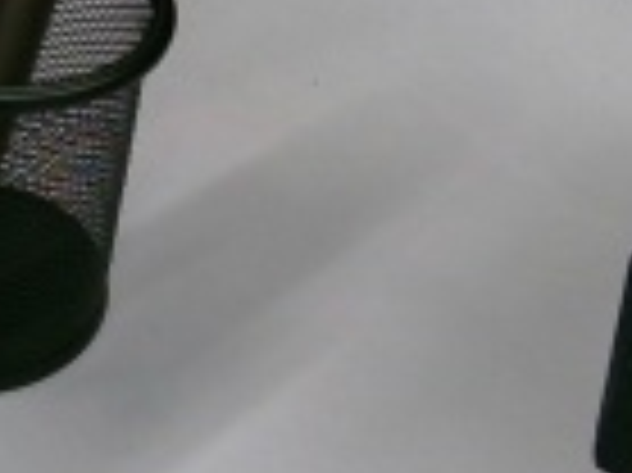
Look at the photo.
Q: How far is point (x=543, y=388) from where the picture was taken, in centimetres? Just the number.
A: 31.4
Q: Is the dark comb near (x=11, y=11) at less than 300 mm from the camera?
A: yes
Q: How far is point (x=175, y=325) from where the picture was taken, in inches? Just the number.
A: 11.5
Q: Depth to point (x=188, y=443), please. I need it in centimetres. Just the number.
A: 26.1
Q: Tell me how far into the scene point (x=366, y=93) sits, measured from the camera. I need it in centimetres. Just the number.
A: 41.3
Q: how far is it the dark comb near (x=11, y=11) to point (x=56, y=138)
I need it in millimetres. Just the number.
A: 48
